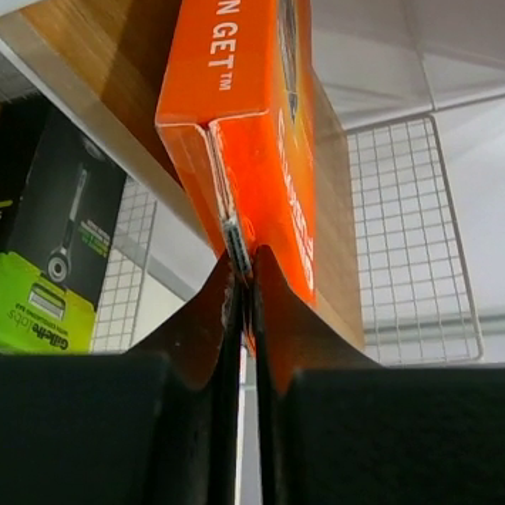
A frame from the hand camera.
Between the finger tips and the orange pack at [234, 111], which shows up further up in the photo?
In the photo, the orange pack at [234, 111] appears further up.

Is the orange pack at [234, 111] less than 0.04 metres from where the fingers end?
No

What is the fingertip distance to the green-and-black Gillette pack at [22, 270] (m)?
Distance from the claw tips to the green-and-black Gillette pack at [22, 270] is estimated at 0.243 metres.

